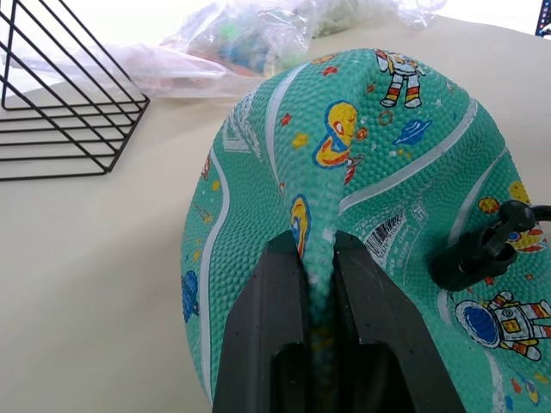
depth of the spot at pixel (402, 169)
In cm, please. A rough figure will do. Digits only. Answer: 13
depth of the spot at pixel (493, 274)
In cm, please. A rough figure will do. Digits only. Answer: 14
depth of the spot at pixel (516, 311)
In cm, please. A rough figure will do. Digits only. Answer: 14
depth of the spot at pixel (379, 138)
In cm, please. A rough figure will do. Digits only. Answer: 12
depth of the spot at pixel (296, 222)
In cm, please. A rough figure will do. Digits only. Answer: 7
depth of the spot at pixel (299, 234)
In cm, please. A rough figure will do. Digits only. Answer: 7
